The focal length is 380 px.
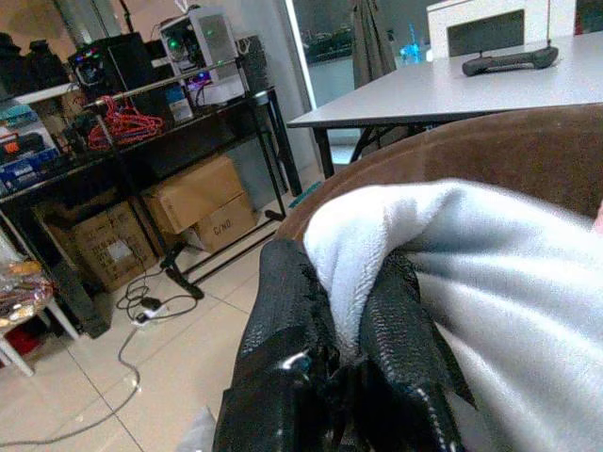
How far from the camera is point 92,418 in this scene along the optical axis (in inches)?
47.99

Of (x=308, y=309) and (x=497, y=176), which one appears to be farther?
(x=497, y=176)

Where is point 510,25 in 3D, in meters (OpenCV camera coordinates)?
(0.618, -0.588, 1.136)

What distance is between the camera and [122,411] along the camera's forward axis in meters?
1.209

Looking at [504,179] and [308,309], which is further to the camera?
[504,179]

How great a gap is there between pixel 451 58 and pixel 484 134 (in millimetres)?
730

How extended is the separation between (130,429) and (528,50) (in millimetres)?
1581

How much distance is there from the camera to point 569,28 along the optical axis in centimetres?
105.4

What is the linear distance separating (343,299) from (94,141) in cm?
172.5

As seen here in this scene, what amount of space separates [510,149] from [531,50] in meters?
0.638

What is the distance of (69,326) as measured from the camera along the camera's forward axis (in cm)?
159.5

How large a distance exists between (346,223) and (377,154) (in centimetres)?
70.1

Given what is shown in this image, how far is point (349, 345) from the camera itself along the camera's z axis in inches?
2.52

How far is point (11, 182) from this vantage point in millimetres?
1527

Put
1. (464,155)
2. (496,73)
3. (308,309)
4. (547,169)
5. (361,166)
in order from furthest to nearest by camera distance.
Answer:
(496,73) → (361,166) → (464,155) → (547,169) → (308,309)

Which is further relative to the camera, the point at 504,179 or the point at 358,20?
the point at 358,20

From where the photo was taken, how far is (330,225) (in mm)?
77

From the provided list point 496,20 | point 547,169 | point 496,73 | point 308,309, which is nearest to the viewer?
point 308,309

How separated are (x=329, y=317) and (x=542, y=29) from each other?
1.356 m

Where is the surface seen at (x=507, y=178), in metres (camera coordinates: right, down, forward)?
(0.314, -0.068, 0.585)

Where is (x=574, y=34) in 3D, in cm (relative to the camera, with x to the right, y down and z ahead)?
(74.7, -52.0, 105.3)

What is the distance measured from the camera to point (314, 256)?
0.074m

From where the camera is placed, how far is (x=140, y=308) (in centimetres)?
171.0
